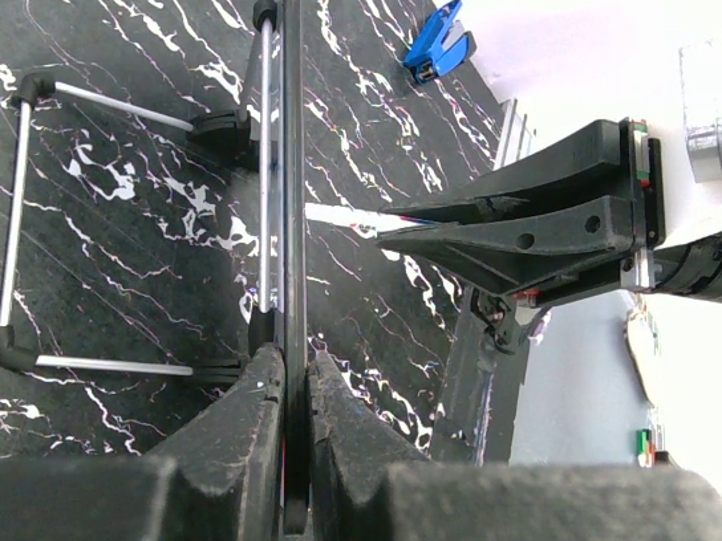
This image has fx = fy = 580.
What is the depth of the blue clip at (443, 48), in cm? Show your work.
Real size ≈ 6.0 cm
Opposite edges: (424, 23), (456, 65)
Size in pixels = sqrt((456 - 424)^2 + (65 - 23)^2) = 53 px
Depth = focal length * real size / size in pixels = 580 * 6.0 / 53 = 65.7 cm
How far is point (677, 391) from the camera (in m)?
0.90
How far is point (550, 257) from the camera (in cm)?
27.9
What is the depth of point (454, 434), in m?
0.51
